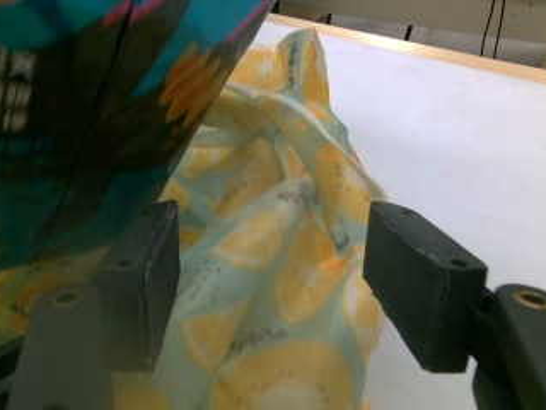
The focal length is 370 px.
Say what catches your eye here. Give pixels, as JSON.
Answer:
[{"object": "crisp bag", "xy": [7, 110]}]

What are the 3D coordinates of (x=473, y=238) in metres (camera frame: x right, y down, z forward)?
(0.124, 0.021, 0.241)

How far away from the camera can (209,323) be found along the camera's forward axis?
10.9 cm

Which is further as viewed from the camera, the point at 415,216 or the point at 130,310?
the point at 415,216

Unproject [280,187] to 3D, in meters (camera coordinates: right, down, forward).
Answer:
(0.003, -0.008, 0.168)

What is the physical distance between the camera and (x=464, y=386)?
0.185 meters

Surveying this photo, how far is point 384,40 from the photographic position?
1.421ft

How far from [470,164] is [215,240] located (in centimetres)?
22.9

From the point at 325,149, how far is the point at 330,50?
27.8 centimetres

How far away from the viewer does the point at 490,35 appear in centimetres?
129.3

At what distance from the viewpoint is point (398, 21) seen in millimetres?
1420

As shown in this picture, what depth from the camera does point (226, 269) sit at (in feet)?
0.397

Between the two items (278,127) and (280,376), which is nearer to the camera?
(280,376)

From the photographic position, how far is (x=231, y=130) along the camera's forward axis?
0.224 meters

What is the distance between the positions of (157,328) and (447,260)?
0.193 ft

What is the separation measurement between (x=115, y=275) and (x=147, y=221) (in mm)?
22

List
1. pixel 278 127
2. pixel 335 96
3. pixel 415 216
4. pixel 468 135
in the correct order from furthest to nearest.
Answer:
pixel 335 96, pixel 468 135, pixel 278 127, pixel 415 216

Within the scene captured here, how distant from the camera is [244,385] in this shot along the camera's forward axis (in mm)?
121
